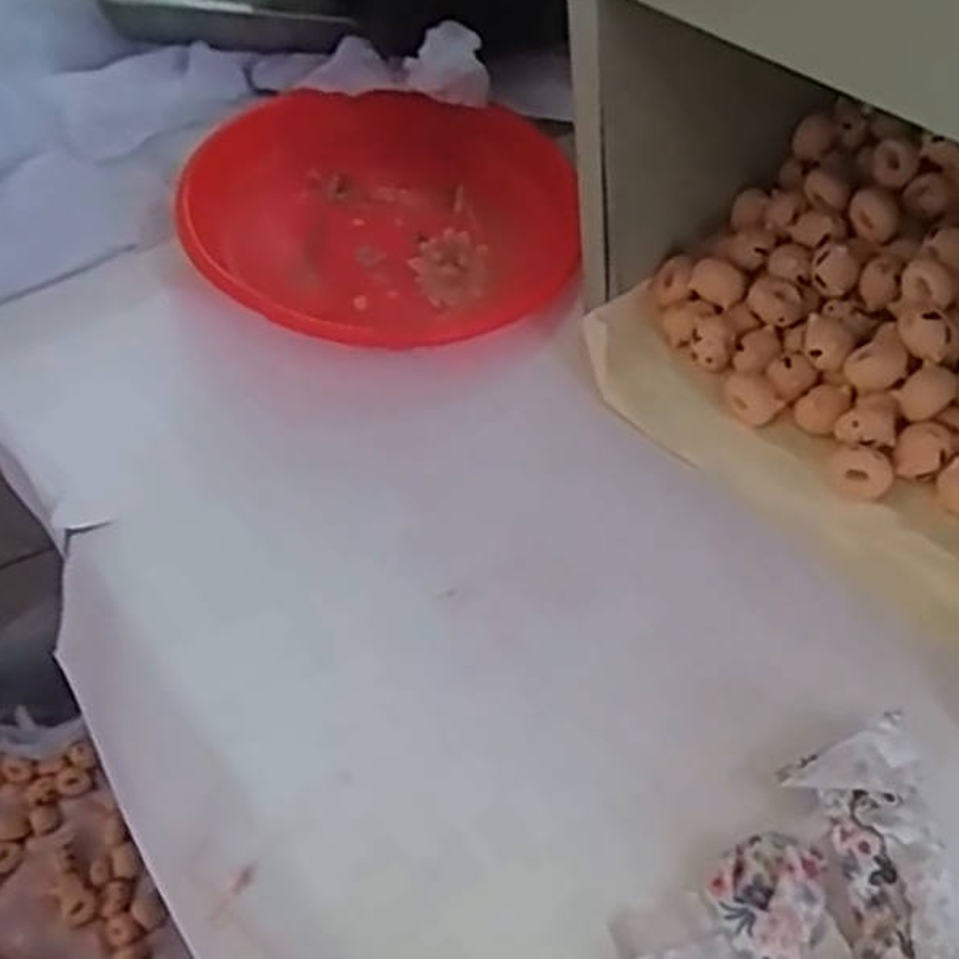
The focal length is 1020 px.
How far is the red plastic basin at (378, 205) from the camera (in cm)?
64.7
